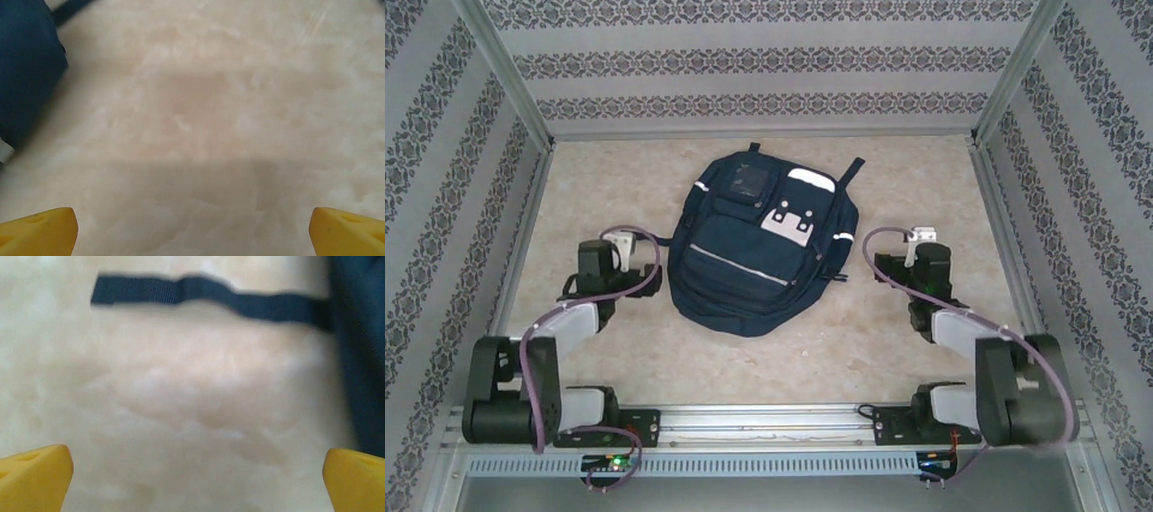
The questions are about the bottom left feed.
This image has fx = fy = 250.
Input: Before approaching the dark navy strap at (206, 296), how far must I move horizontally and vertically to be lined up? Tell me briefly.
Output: Approximately 5 mm right and 43 mm up.
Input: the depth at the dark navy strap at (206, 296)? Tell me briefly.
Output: About 161 mm from the camera.
